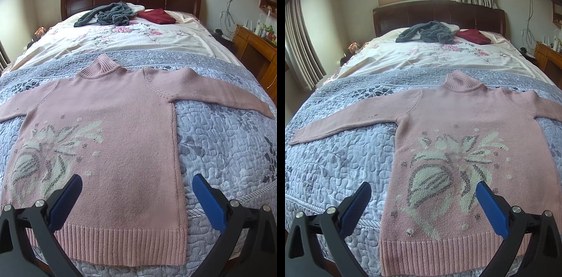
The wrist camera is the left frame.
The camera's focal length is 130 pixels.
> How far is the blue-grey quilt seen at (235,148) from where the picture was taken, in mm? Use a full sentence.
The z-distance from the camera to the blue-grey quilt seen at (235,148) is 268 millimeters.
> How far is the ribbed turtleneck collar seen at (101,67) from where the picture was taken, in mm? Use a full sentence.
The z-distance from the camera to the ribbed turtleneck collar seen at (101,67) is 428 millimeters.
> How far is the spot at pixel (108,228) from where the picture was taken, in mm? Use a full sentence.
The z-distance from the camera to the spot at pixel (108,228) is 192 millimeters.
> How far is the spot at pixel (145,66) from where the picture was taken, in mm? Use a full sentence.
The z-distance from the camera to the spot at pixel (145,66) is 460 millimeters.
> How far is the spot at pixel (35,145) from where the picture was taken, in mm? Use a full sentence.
The z-distance from the camera to the spot at pixel (35,145) is 257 millimeters.
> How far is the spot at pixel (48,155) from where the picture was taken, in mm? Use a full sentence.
The z-distance from the camera to the spot at pixel (48,155) is 253 millimeters.
